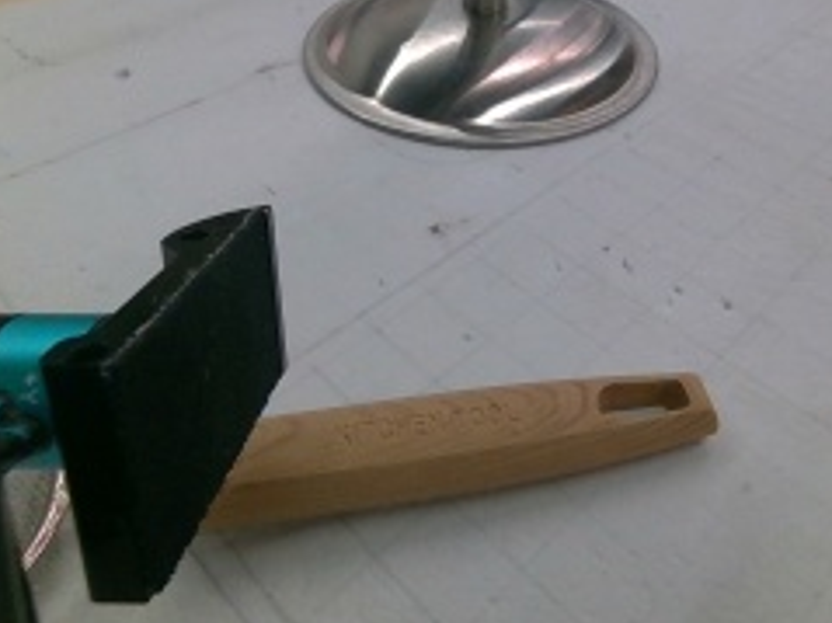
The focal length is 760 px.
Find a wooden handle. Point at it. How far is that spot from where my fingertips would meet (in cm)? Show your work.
Where the fingertips would meet: at (562, 262), depth ≈ 11.4 cm
Wooden handle: at (422, 447), depth ≈ 15.8 cm
Forward = object depth - fingertip depth = 15.8 - 11.4 = 4.4 cm
Right of the fingertips ≈ -2.5 cm
Down from the fingertips ≈ 4.2 cm
Total distance = sqrt(forward^2 + right^2 + down^2) = sqrt(4.4^2 + (-2.5)^2 + 4.2^2) = 6.6 cm
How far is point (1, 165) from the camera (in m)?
0.249
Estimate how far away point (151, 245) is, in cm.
22.3
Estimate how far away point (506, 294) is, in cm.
21.6
